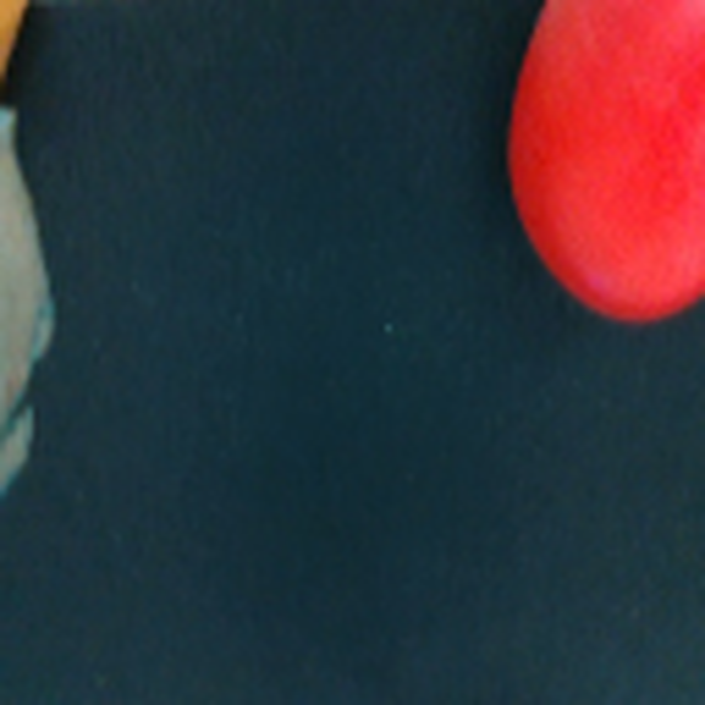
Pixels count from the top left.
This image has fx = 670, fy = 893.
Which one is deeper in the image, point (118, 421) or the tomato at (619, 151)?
point (118, 421)
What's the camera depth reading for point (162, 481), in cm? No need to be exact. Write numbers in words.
eighteen centimetres
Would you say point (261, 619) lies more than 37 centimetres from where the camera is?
nope
